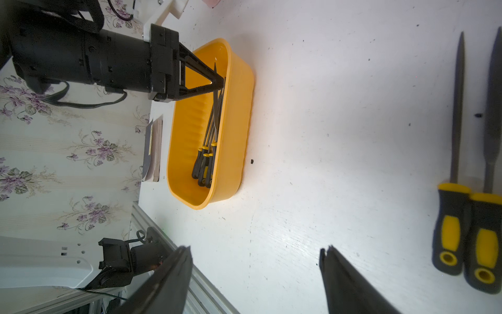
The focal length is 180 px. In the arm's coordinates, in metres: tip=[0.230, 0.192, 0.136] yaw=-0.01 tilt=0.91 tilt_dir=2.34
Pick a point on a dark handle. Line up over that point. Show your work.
Dark handle: at (452, 223)
Going straight down, the gripper lands at: (252, 256)
Error right in the image ≈ 0.086 m
Error up in the image ≈ 0.011 m
Image right, in the arm's axes = (cos(yaw), sin(yaw)) = (cos(-0.01), sin(-0.01)) = (1.000, -0.010)
Image up, in the arm's axes = (-sin(yaw), cos(yaw)) = (0.010, 1.000)
Move = error right * image right + error up * image up = 0.086 * (1.000, -0.010) + 0.011 * (0.010, 1.000) = (0.086, 0.010) m
Target = tip + move = (0.230, 0.192) + (0.086, 0.010) = (0.316, 0.202) m
Distance to move = sqrt(0.086^2 + 0.010^2) = 0.087 m
Lined up to begin with (within 0.02 m)? 0.087 >= 0.02, so no
